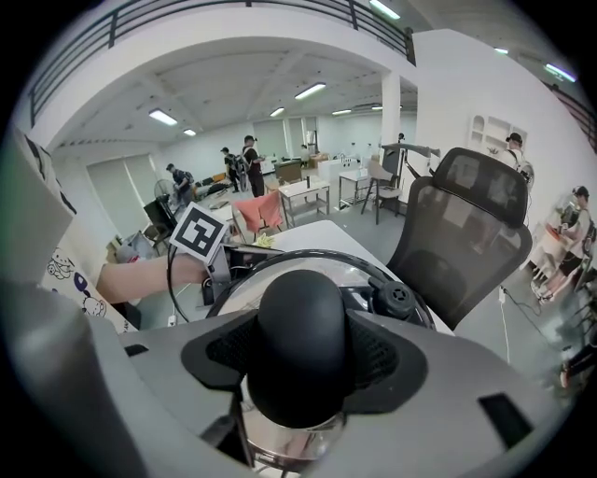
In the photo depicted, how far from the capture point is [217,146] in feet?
15.768

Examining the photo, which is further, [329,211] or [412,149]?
[329,211]

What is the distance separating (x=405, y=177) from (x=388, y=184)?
0.280m

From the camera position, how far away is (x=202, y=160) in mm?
4829

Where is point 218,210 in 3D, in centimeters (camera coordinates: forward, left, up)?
(176.8, 116.3, 43.0)

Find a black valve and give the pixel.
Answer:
[397,297]

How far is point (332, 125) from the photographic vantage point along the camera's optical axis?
5.784 metres

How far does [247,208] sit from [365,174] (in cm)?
198.8

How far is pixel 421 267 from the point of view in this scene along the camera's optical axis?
515 mm

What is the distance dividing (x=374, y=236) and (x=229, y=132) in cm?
674.8

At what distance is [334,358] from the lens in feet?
0.225

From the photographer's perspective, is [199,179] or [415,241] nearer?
[415,241]

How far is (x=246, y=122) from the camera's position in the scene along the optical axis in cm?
476.5

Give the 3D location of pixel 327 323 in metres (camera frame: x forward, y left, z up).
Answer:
(0.074, -0.014, -0.047)

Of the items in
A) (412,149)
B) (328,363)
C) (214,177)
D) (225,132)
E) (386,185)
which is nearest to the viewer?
(328,363)

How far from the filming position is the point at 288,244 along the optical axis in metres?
0.617

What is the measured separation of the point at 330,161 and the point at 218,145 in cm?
475.1

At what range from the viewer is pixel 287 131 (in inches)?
216.05
